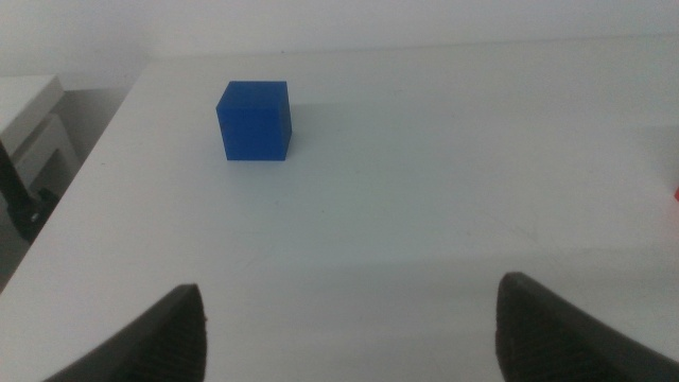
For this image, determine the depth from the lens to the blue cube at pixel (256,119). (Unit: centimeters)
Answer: It's about 37.0 centimeters away.
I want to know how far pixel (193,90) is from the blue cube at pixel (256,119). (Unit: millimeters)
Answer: It comes to 184 millimeters.
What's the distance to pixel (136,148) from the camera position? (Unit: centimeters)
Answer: About 42.6 centimeters from the camera.
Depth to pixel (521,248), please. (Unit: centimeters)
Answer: Roughly 30.8 centimeters from the viewpoint.
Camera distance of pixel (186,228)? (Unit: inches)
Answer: Roughly 13.2 inches.
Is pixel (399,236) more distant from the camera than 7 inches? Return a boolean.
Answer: True
